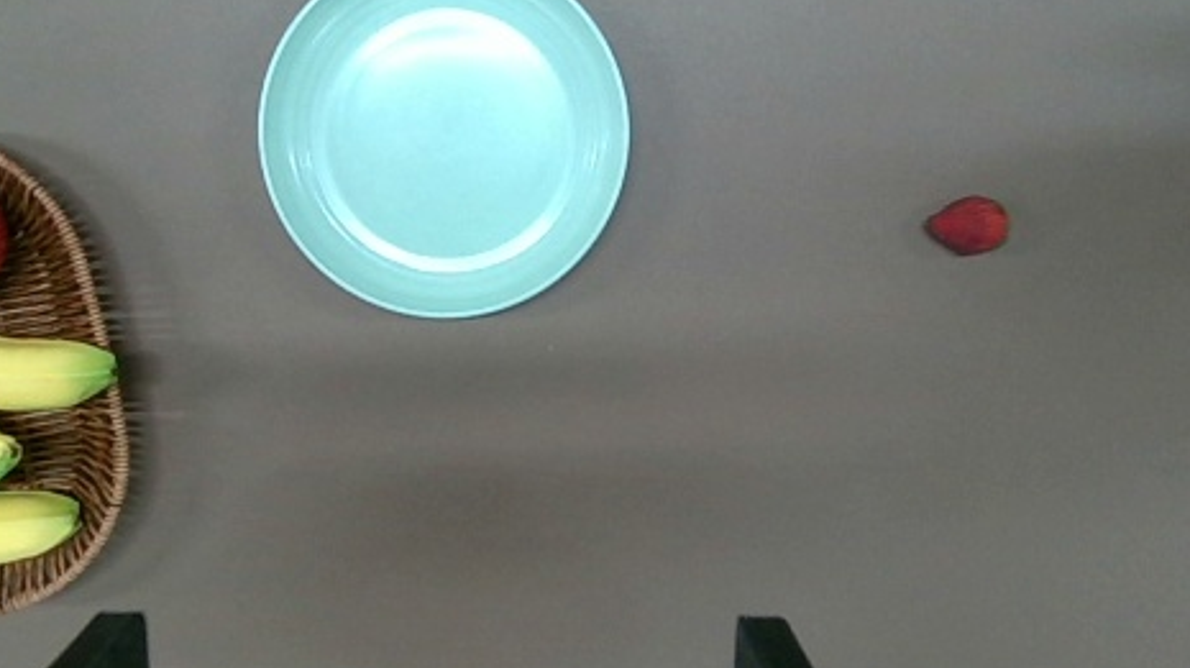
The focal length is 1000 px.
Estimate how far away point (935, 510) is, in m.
0.57
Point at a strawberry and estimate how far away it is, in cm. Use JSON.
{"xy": [973, 226], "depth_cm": 52.3}
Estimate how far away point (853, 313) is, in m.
0.56
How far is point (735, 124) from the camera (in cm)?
54.7
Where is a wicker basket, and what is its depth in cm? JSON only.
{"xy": [47, 290], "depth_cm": 55.8}
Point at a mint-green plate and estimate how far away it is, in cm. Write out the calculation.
Pixel: (444, 111)
Edge pixels: (259, 130), (628, 130)
Apparent size = 628 - 259 = 369 px
Physical size ~ 19.8 cm
Distance = focal length * physical size / apparent size = 1000 * 19.8 / 369 = 53.7 cm
